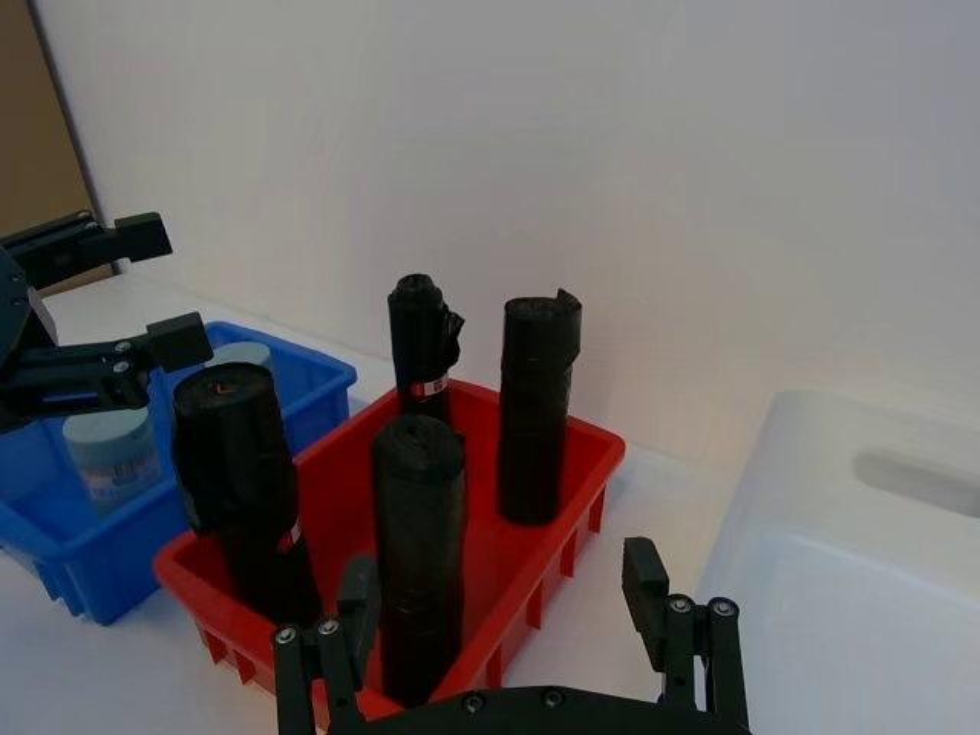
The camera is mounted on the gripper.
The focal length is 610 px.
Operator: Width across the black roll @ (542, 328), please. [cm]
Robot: Somewhere near 4.2 cm.
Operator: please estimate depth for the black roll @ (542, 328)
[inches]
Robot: Maybe 14.0 in.
